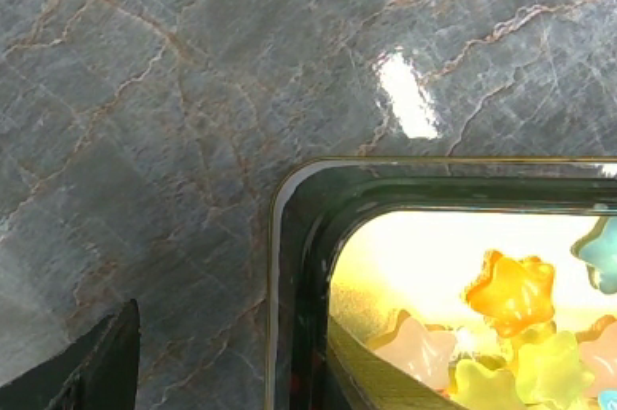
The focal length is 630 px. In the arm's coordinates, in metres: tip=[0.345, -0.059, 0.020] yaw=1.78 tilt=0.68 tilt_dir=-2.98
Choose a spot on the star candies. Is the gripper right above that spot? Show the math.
Star candies: pixel (547, 331)
Where the gripper would land: (214, 303)
Gap right in the picture ≈ 0.085 m
Gap up in the picture ≈ -0.008 m
Picture right, in the arm's axes = (cos(yaw), sin(yaw)) = (cos(1.78), sin(1.78)) = (-0.208, 0.978)
Picture up, in the arm's axes = (-sin(yaw), cos(yaw)) = (-0.978, -0.208)
Move = gap right × picture right + gap up × picture up = 0.085 × (-0.208, 0.978) + (-0.008) × (-0.978, -0.208) = (-0.010, 0.085) m
Target = tip + move = (0.345, -0.059) + (-0.010, 0.085) = (0.335, 0.026) m
Length of the move = √((-0.010)² + 0.085²) = 0.086 m
Lined up (within 0.02 m)? 0.086 ≥ 0.02, so no
